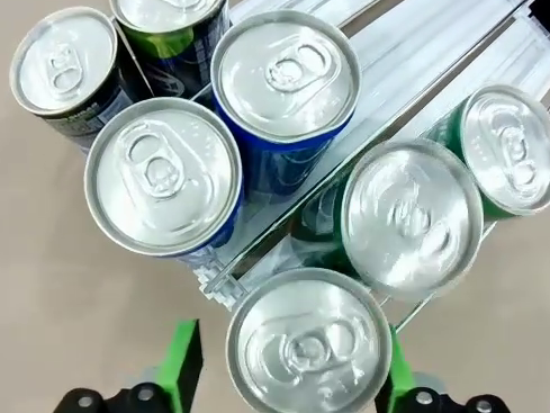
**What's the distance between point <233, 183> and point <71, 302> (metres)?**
0.196 m

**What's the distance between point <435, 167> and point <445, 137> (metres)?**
0.025 m

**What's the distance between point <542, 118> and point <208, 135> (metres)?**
0.131 m

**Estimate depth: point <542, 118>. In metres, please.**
0.137 m

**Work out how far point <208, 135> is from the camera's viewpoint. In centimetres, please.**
12.8 cm

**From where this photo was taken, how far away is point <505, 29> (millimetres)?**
300 mm

